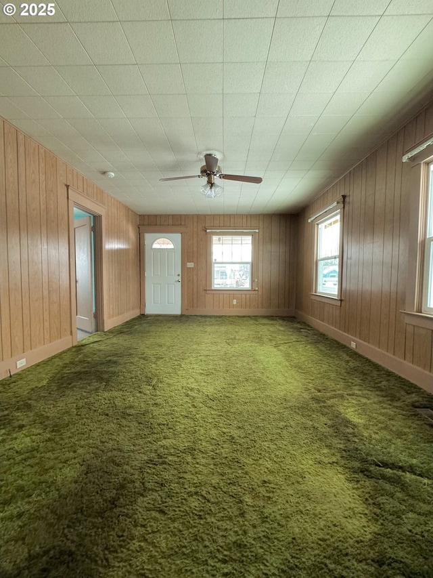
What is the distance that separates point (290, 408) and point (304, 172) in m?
3.21

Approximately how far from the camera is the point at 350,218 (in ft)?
11.1

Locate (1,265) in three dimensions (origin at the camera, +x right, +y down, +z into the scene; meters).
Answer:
(-2.08, -0.23, 2.28)

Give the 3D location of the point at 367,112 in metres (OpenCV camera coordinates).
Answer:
(1.40, -1.64, 2.19)

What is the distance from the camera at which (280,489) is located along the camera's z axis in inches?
43.1

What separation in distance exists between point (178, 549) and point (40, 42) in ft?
9.35

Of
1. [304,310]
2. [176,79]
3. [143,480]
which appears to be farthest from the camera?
[304,310]

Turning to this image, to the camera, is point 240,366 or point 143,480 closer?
point 143,480

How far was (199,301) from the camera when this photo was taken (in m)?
6.11

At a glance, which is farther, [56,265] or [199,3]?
[56,265]

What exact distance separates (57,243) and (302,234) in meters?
4.83

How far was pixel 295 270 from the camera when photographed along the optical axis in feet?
19.6

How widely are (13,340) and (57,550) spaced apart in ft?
7.33

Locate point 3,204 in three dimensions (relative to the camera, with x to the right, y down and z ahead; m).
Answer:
(-2.07, -0.82, 2.29)

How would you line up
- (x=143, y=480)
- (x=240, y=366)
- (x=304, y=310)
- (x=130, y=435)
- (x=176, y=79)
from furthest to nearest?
(x=304, y=310), (x=240, y=366), (x=176, y=79), (x=130, y=435), (x=143, y=480)

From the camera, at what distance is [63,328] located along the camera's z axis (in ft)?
10.5

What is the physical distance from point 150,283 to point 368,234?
4.78m

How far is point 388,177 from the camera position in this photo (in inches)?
102

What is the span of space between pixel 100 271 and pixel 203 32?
3.64 metres

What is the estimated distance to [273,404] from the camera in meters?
1.83

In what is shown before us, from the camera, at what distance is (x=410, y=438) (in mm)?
1467

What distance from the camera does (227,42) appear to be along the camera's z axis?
154cm

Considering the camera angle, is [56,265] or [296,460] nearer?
[296,460]
